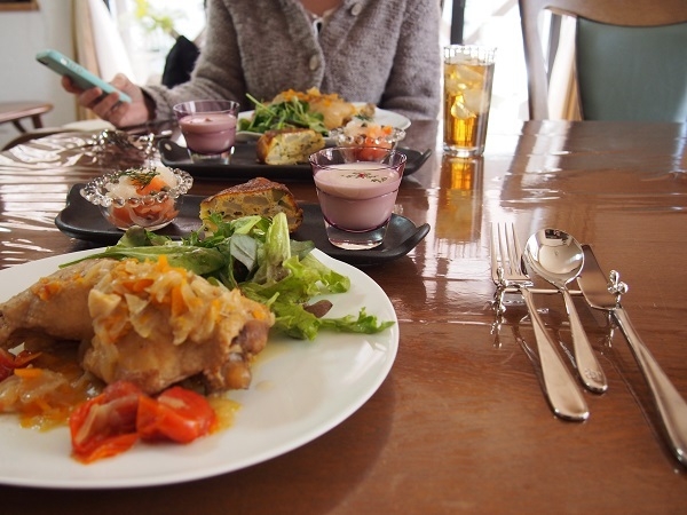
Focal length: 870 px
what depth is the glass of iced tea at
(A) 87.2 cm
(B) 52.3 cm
A
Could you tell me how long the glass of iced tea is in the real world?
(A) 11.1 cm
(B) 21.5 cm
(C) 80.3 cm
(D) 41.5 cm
A
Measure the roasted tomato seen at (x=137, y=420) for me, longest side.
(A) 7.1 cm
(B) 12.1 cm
A
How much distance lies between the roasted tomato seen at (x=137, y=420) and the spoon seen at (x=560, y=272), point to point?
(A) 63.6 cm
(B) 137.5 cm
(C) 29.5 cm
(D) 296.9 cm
C
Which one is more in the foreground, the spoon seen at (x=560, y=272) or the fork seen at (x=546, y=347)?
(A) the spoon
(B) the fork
B
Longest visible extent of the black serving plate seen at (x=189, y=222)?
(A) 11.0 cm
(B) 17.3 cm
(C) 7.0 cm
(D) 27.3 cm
D
